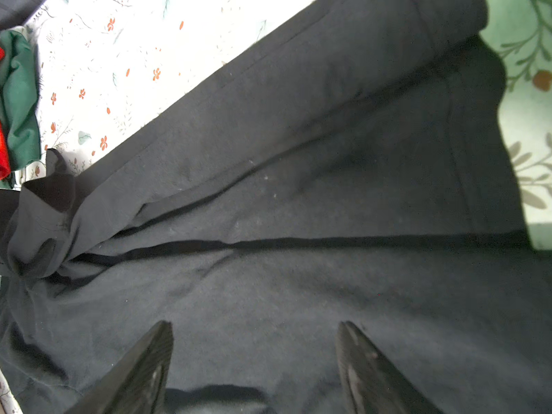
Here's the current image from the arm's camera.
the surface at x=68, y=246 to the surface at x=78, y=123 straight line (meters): 0.16
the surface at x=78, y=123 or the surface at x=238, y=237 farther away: surface at x=78, y=123
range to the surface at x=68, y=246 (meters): 0.23
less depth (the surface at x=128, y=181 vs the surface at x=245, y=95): surface at x=245, y=95
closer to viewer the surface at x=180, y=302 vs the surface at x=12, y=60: surface at x=180, y=302
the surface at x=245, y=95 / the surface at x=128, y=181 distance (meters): 0.13
